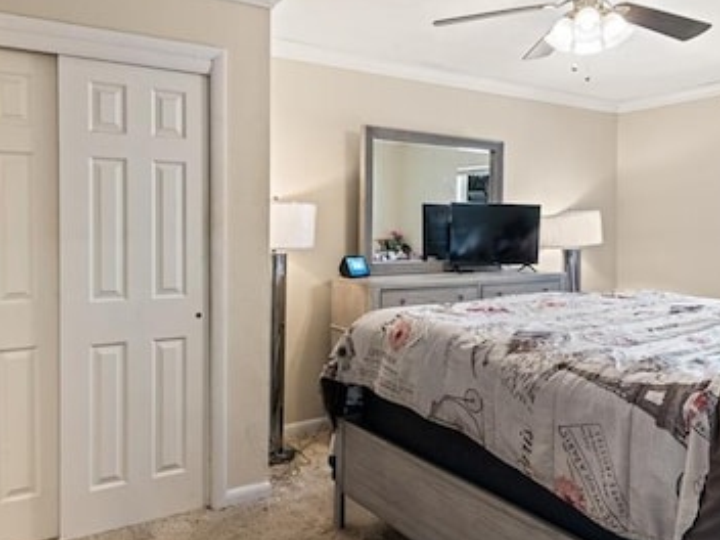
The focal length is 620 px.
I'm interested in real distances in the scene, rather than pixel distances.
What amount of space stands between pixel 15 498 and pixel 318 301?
1980mm

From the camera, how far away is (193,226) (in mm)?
2834

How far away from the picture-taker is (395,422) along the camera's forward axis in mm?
2460

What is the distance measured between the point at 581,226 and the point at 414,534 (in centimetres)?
314

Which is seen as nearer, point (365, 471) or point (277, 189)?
point (365, 471)

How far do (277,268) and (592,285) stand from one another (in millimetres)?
3137

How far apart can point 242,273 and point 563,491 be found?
1.76m

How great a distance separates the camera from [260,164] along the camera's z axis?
116 inches

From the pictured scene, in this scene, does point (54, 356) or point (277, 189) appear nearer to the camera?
point (54, 356)

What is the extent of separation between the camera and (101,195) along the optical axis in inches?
103

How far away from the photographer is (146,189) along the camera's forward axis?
2714 mm

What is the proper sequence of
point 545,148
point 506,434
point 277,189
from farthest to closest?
point 545,148 > point 277,189 > point 506,434

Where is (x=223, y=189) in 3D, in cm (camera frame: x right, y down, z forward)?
(-62, -37, 284)

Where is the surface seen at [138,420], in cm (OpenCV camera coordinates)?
(-97, 65, 277)

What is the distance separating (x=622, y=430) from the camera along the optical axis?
156 cm

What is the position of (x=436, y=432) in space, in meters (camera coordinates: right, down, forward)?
(0.27, 0.57, 2.24)

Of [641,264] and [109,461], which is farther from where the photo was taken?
[641,264]

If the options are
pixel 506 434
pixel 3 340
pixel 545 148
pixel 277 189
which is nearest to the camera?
pixel 506 434

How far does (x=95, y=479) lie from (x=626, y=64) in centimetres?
402

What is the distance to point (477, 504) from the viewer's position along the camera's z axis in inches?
79.5

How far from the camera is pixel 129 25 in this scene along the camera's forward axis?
261 cm

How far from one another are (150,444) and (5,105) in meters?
1.54

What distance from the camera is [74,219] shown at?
2.57 meters
